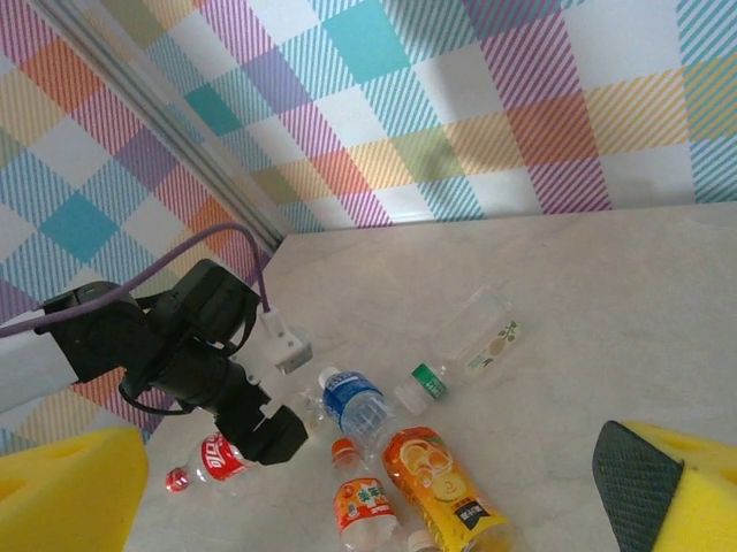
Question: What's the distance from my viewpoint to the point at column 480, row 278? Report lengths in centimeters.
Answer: 61.1 cm.

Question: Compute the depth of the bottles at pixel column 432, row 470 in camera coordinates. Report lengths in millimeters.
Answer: It's roughly 407 mm from the lens.

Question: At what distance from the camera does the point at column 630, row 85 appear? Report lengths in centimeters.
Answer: The camera is 45.4 cm from the point at column 630, row 85.

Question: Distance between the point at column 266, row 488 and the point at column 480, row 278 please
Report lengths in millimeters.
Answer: Somewhere around 388 mm.

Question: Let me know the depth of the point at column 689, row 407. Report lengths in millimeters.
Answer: The camera is 386 mm from the point at column 689, row 407.

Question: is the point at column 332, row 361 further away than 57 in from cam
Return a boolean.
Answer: false

